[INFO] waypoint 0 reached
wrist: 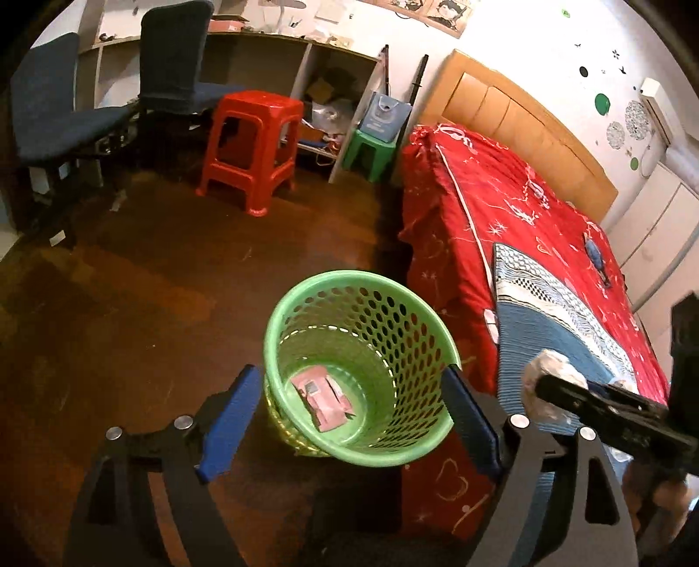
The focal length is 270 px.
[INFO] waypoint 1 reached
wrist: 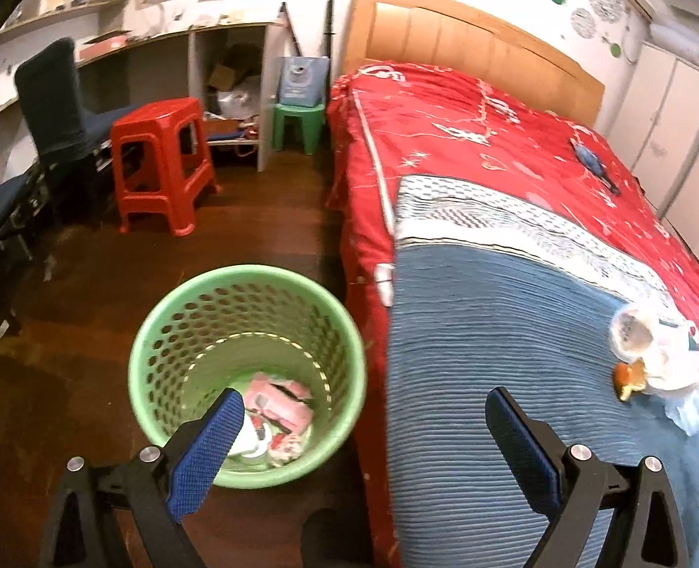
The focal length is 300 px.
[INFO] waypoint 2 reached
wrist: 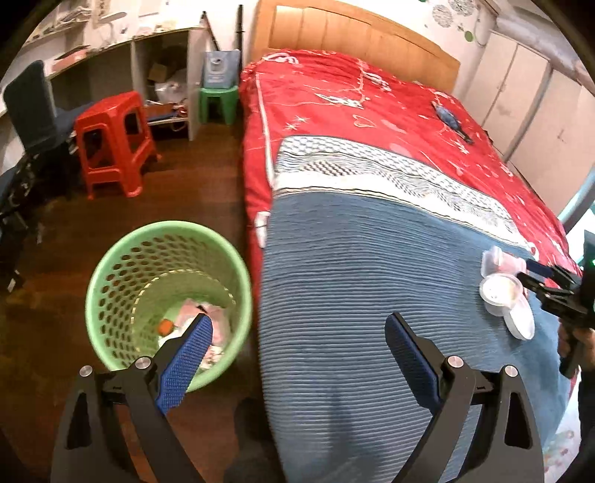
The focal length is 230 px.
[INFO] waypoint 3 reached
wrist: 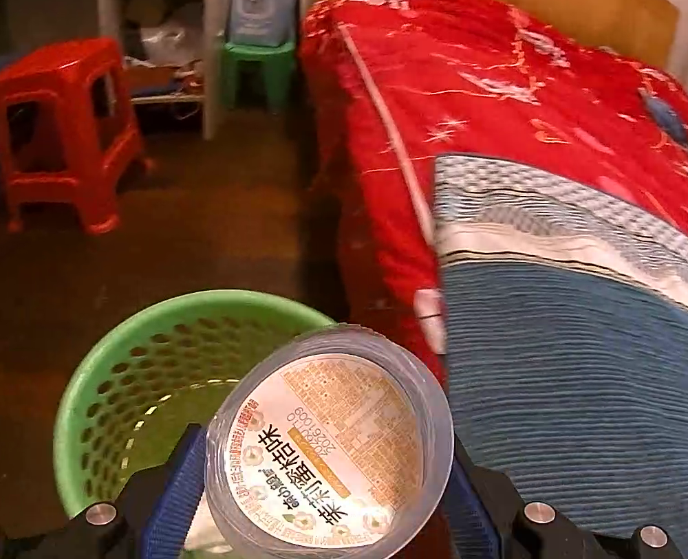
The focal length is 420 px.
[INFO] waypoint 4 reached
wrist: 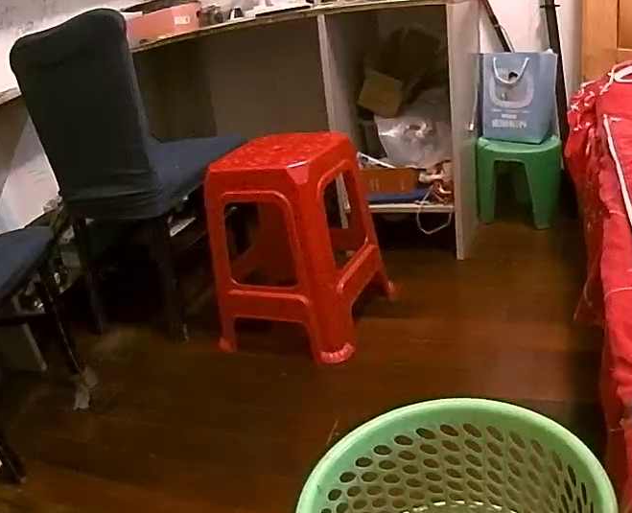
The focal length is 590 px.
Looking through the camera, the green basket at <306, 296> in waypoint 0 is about 35.8 cm away.
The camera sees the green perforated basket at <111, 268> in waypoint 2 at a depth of 28.8 cm.
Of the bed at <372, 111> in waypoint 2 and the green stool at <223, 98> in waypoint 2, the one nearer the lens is the bed.
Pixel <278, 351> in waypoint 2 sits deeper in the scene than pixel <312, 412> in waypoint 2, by 4.2 cm.
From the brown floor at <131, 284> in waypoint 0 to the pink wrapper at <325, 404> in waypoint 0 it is 70.8 cm.
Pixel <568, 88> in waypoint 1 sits 128.8 cm from the camera.
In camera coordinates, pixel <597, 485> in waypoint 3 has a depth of 18.9 cm.
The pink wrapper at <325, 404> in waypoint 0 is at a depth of 47.1 cm.
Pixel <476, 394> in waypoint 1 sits 20.2 cm from the camera.
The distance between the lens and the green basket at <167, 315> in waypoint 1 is 32.7 cm.
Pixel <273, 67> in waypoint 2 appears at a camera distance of 83.2 cm.
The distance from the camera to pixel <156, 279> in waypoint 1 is 85.7 cm.
